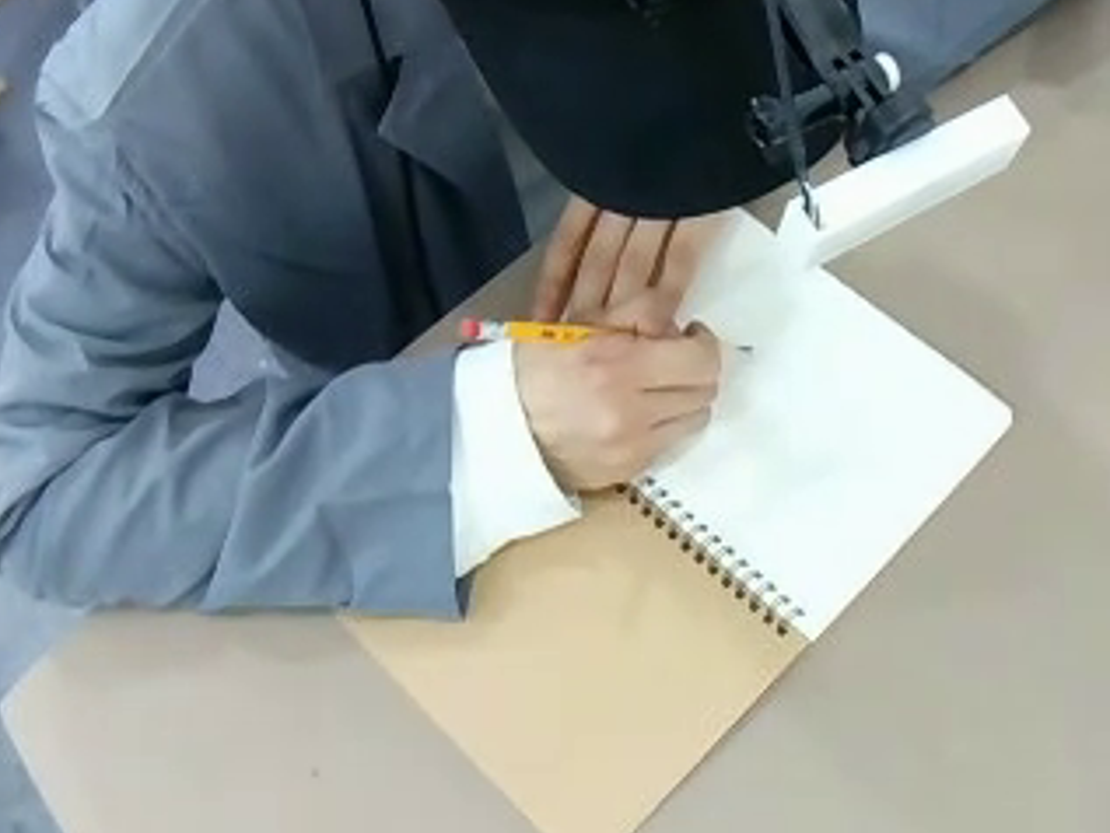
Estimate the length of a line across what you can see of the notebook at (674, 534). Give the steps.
True size ≈ 28.1 cm
Opposite edges: (466, 753), (884, 315)
Size in pixels = √((884 − 466)² + (753 − 315)²) = 605 px
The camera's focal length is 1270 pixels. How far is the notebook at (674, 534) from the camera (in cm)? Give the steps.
Depth = focal length × true size ÷ size in pixels = 1270 × 28.1 ÷ 605 = 59.0 cm
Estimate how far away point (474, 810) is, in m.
0.540
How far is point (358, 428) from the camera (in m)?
0.537
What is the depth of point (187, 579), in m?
0.555
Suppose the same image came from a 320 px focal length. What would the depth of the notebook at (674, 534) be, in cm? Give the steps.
Depth = focal length × true size ÷ size in pixels = 320 × 28.1 ÷ 605 = 14.9 cm
